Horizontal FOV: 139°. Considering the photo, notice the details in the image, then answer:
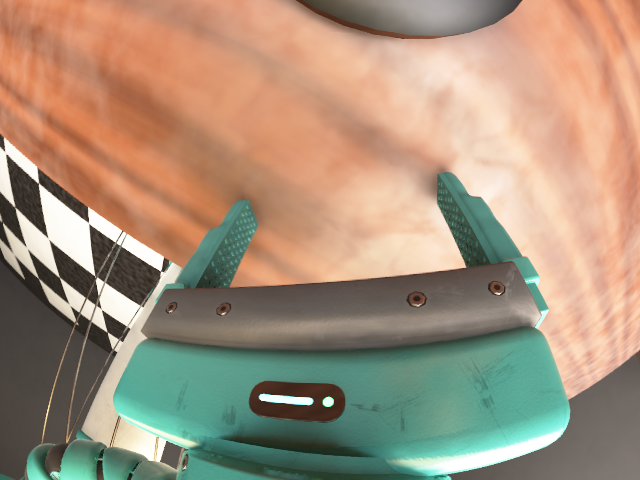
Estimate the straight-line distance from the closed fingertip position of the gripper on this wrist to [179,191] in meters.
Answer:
0.11

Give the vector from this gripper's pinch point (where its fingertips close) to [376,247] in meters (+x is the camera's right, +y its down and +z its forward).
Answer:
(0.024, 0.028, 0.019)

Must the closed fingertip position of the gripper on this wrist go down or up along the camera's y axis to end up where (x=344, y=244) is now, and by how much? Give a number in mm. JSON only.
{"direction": "down", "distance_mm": 26}

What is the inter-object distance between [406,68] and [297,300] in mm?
115

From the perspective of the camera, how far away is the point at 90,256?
56.87 inches

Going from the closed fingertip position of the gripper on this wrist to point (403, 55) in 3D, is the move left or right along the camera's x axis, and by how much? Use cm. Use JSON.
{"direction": "right", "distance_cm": 2.7}

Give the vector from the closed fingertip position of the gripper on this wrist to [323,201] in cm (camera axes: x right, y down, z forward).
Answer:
(-1.0, 0.1, 0.3)

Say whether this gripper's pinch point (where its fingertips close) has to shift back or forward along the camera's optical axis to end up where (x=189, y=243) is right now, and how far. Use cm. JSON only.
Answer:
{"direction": "forward", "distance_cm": 3.4}

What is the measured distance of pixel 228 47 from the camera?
0.10m

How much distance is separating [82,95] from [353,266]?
0.24 metres

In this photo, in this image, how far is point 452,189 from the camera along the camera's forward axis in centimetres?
11.6

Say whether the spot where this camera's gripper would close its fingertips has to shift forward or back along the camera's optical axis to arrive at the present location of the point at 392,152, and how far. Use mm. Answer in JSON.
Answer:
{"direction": "back", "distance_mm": 19}

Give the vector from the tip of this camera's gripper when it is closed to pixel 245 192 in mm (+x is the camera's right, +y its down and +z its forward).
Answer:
(-58, -5, 4)

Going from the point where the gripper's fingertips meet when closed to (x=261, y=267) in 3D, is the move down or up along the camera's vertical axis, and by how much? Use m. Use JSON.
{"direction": "down", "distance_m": 0.044}

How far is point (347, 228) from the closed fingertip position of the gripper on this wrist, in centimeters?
2.1

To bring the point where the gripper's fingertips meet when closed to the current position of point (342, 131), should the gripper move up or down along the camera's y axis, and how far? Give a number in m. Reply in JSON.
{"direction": "up", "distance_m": 0.032}

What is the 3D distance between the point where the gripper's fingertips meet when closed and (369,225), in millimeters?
25

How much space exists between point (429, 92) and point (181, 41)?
133 millimetres

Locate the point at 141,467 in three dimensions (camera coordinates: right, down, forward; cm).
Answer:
(-19.6, 24.9, 16.4)

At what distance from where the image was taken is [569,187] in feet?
0.40
